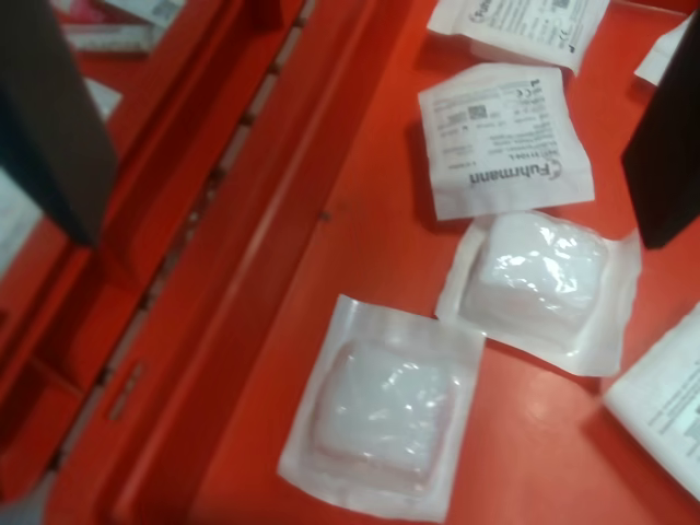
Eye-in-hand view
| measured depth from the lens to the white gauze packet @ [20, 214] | 30.0 cm |
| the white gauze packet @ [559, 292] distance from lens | 28.2 cm |
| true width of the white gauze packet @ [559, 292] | 7.9 cm |
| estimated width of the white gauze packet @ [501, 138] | 6.9 cm |
